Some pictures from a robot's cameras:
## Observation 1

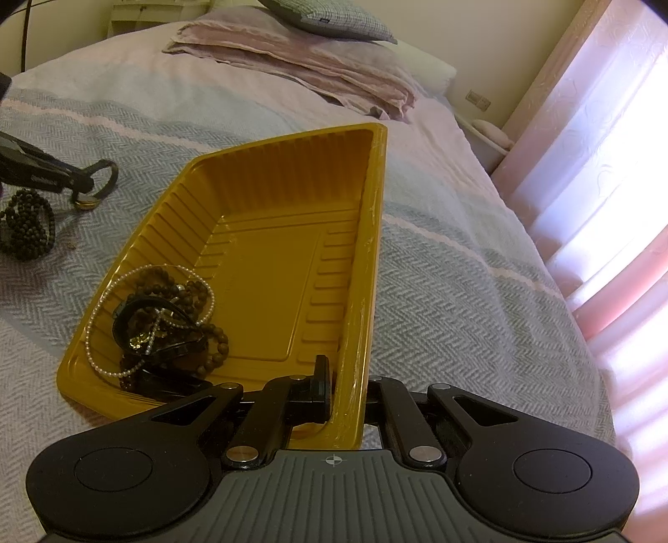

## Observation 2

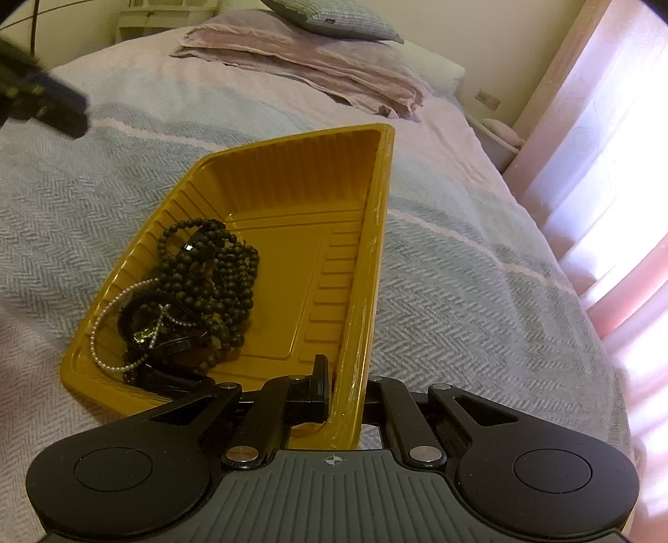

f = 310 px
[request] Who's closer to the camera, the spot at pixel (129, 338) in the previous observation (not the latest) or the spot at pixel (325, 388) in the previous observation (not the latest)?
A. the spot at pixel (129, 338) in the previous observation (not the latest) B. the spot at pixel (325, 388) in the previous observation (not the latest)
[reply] B. the spot at pixel (325, 388) in the previous observation (not the latest)
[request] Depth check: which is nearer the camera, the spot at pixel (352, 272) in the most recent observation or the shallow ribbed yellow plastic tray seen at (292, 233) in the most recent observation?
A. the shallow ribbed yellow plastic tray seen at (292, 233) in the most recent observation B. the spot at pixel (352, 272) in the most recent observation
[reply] B. the spot at pixel (352, 272) in the most recent observation
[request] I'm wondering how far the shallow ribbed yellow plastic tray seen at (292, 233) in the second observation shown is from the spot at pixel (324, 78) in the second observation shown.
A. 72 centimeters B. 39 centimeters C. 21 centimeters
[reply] A. 72 centimeters
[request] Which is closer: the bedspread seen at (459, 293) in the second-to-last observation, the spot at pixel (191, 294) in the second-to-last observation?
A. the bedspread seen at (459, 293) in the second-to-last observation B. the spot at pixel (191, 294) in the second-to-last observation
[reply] B. the spot at pixel (191, 294) in the second-to-last observation
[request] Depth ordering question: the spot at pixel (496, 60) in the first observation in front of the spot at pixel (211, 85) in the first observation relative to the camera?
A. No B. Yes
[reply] A. No
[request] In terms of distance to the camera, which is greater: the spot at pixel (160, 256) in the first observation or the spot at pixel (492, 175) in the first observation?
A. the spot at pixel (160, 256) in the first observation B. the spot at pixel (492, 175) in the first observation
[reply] B. the spot at pixel (492, 175) in the first observation
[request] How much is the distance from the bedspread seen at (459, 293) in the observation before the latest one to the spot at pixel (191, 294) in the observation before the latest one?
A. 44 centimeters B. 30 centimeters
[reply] B. 30 centimeters
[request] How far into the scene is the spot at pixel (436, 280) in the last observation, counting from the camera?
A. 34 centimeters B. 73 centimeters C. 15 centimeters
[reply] A. 34 centimeters
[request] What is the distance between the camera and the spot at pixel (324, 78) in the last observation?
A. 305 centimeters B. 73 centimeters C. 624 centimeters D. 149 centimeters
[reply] B. 73 centimeters
